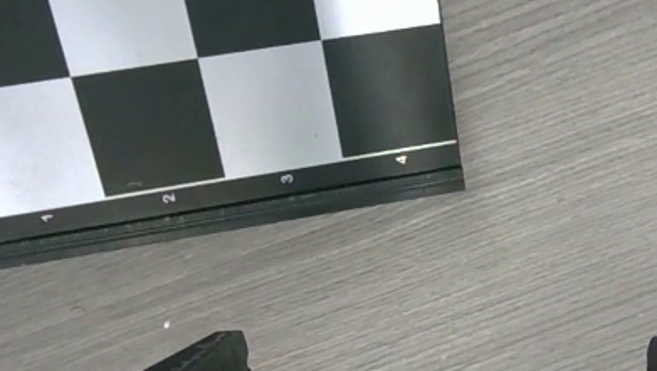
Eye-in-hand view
which of the spot at pixel 247,36 and the spot at pixel 515,175 does the camera see from farther away Answer: the spot at pixel 515,175
Depth reading at the spot at pixel 629,140, in millimetres? Answer: 262 mm
How far is the spot at pixel 629,140 from the spot at pixel 143,173, in millimetres? Answer: 170 mm
